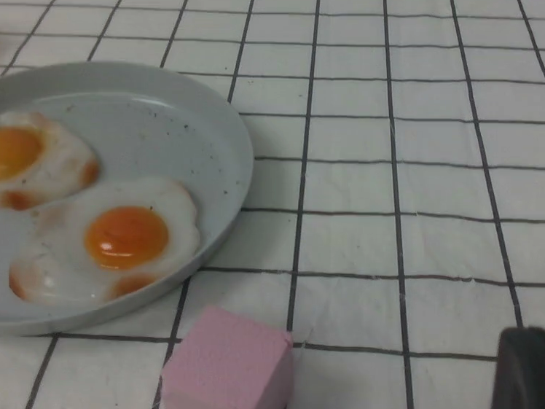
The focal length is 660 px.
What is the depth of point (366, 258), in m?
0.302
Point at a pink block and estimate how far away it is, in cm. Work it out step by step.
Location: (229, 379)
Opposite edges: (173, 353), (283, 408)
Span in the image = √((283 − 173)² + (408 − 353)²) = 123 px
Actual span ≈ 4.4 cm
Distance = focal length × actual span ÷ span in the image = 660 × 4.4 ÷ 123 = 23.6 cm
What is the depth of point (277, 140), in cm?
36.6
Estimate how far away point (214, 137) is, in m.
0.365
